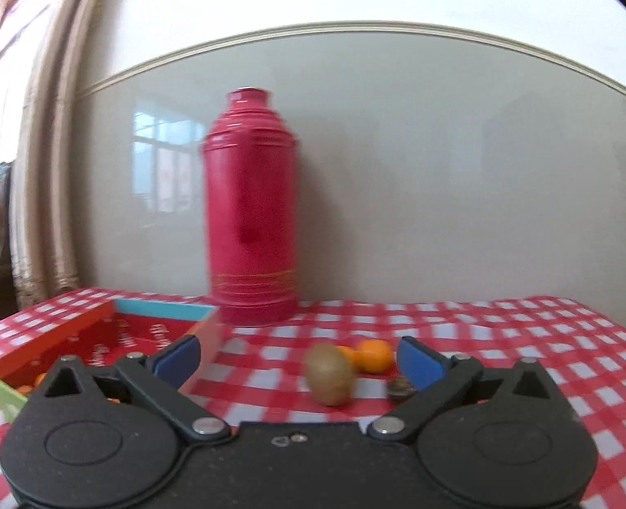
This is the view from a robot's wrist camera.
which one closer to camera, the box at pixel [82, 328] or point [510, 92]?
The box at pixel [82, 328]
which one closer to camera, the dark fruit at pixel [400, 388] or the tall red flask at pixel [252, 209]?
The dark fruit
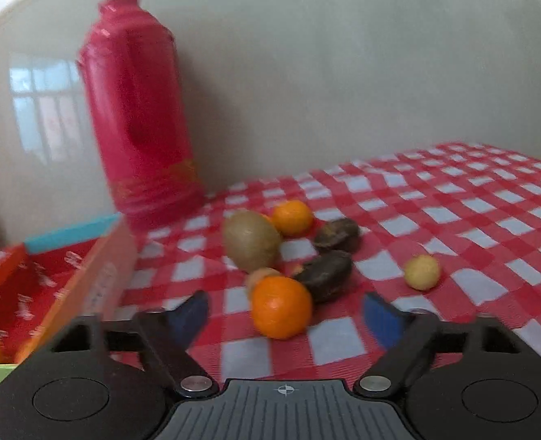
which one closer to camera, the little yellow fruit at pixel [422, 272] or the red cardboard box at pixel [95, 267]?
The little yellow fruit
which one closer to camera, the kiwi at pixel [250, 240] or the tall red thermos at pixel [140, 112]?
The kiwi
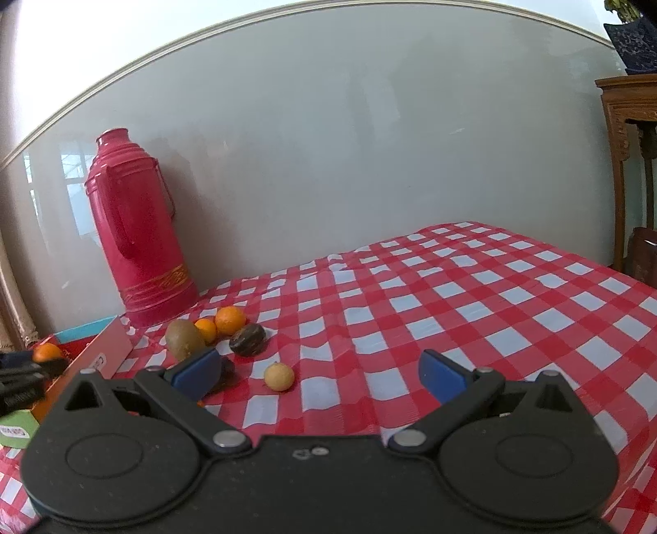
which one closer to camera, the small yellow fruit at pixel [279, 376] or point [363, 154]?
The small yellow fruit at pixel [279, 376]
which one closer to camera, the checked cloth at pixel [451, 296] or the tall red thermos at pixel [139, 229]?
The checked cloth
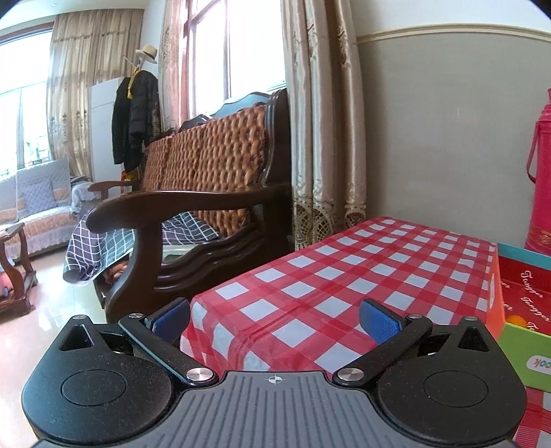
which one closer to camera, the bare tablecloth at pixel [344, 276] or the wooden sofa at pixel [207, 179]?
The bare tablecloth
